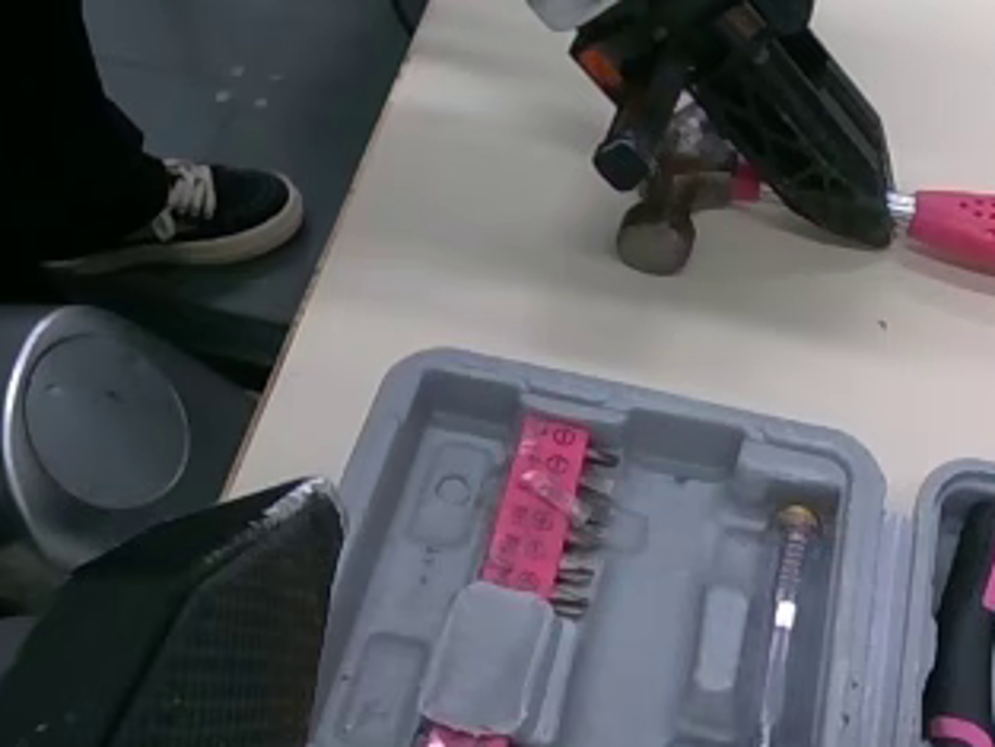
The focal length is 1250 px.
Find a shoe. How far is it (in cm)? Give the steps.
Pixel: (224, 217)
Edges: (170, 160), (178, 264)
Size in the image = √((178 − 170)² + (264 − 160)²) = 104 px
Actual size ≈ 9.5 cm
Depth = focal length × actual size / size in the image = 1250 × 9.5 / 104 = 114.2 cm
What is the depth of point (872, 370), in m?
0.331
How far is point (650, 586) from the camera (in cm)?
28.2
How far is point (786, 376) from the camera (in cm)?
32.7
